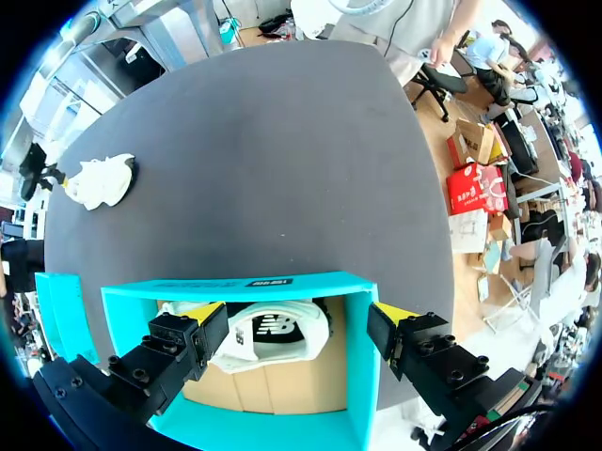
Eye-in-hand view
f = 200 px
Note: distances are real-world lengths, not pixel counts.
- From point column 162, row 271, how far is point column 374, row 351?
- about 37.8 centimeters
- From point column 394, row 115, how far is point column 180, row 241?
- about 51.3 centimeters
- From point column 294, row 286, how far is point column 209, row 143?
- about 32.6 centimeters
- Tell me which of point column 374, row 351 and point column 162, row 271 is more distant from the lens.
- point column 162, row 271
